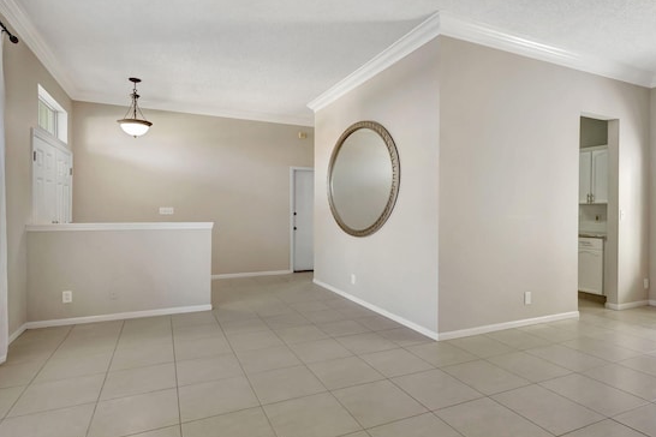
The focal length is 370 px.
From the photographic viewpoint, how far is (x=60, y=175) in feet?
16.0

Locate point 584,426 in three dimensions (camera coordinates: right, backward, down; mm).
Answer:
(1438, -2081, 1168)

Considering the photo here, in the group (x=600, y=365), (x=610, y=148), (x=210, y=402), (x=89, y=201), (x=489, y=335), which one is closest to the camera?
(x=210, y=402)

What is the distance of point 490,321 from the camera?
3.65 meters

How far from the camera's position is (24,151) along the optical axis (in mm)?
3548

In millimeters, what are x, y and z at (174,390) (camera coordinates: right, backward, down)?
(-1025, -2458, 1152)

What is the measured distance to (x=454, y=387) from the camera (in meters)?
2.53

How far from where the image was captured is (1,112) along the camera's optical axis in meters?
2.72

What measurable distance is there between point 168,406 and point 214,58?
3.60m

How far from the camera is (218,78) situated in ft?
16.0

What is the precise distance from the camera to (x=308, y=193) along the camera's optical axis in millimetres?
7251

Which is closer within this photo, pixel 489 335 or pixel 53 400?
pixel 53 400

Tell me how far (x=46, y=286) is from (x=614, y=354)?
541 cm

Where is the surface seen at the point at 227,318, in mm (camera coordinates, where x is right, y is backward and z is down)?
(-1121, -4092, 1118)

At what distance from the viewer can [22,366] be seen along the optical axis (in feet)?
9.20

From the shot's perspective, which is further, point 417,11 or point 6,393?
point 417,11

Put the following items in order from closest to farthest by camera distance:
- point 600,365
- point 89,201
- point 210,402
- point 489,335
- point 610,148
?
point 210,402, point 600,365, point 489,335, point 610,148, point 89,201

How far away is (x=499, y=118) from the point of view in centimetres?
363

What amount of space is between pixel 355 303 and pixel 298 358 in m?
1.81

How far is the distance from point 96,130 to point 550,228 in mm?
6434

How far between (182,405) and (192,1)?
3067 millimetres

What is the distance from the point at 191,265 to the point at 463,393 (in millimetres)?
3237

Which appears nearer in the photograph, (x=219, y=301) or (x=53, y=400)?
(x=53, y=400)
